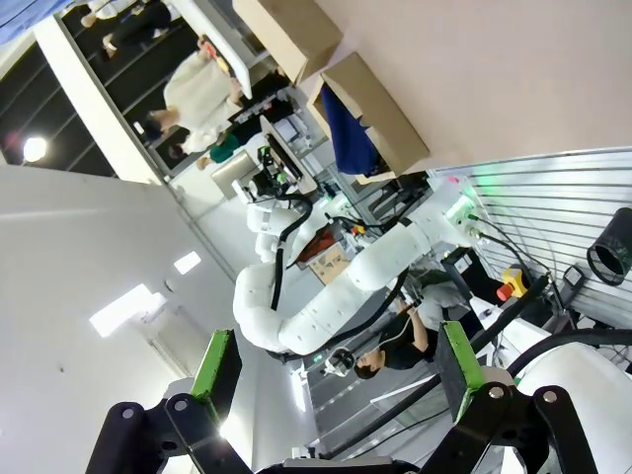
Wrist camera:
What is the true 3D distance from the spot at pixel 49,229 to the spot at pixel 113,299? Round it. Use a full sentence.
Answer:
Measured in 3D, the distance from the spot at pixel 49,229 to the spot at pixel 113,299 is 0.7 m.
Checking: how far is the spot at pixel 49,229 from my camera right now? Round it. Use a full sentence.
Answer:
The spot at pixel 49,229 is at a depth of 2.1 m.
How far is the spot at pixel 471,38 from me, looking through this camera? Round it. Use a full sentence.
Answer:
Looking through the camera, the spot at pixel 471,38 is about 0.3 m away.
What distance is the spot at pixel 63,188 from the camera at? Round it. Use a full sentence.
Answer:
The estimated depth of the spot at pixel 63,188 from the camera is 2.6 m.
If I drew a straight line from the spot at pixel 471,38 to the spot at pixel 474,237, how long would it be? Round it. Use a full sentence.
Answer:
A string stretched from the spot at pixel 471,38 to the spot at pixel 474,237 would measure 0.7 m.
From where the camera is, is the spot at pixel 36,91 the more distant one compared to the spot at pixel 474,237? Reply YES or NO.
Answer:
YES
